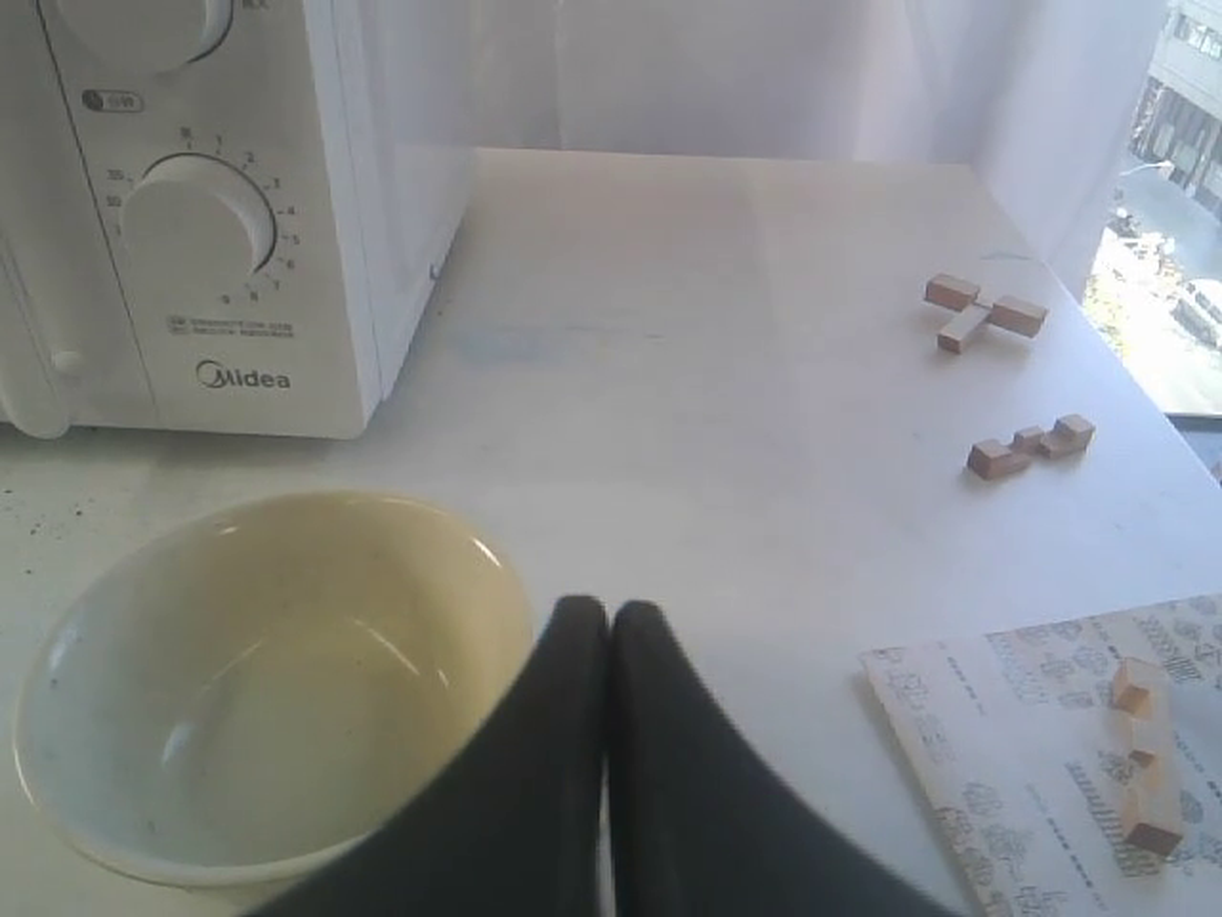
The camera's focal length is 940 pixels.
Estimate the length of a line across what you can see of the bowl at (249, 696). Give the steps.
True span ≈ 12.4 cm
Edge pixels: (74, 845), (454, 516)
Span in pixels = √((454 − 74)² + (845 − 516)²) = 503 px
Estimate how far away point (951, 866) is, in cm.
25.3
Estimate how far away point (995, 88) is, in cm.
70.5
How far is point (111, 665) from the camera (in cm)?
25.8
